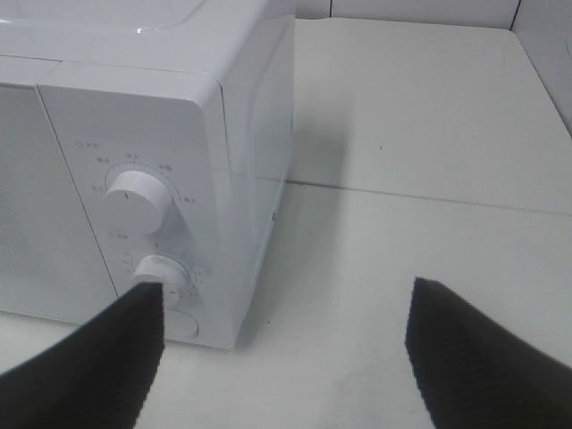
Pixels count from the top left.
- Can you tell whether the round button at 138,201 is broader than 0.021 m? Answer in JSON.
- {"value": true}
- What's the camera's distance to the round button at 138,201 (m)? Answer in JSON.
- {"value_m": 0.260}
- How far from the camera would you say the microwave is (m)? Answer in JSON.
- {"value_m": 0.240}
